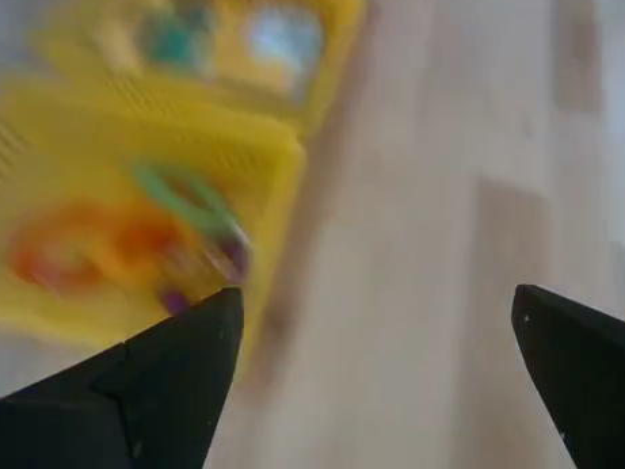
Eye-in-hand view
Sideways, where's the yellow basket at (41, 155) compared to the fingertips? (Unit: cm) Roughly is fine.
left by 18 cm
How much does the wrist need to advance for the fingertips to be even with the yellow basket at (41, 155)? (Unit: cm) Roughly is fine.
14 cm
